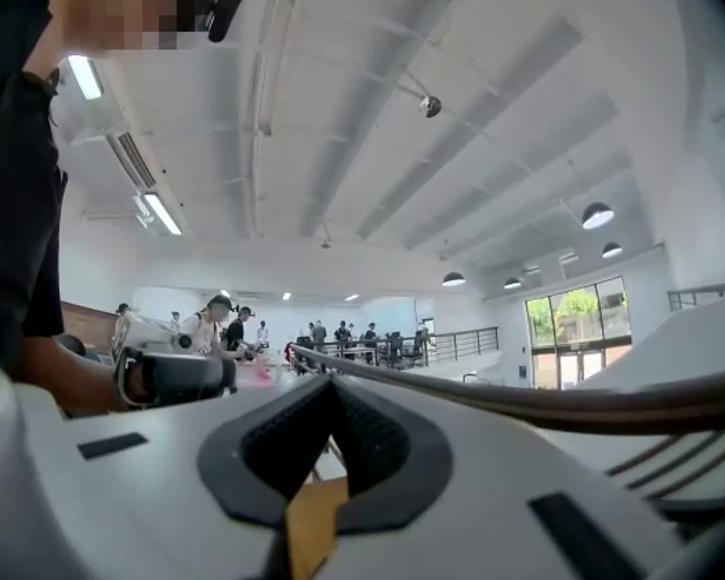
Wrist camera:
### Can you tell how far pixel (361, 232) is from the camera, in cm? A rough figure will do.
490 cm

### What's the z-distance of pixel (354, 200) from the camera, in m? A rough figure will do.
3.72 m

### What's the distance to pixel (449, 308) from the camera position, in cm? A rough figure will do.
569 cm

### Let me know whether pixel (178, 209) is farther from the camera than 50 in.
Yes

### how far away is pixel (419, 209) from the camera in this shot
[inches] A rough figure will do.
163 in

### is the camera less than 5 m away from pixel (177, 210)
Yes

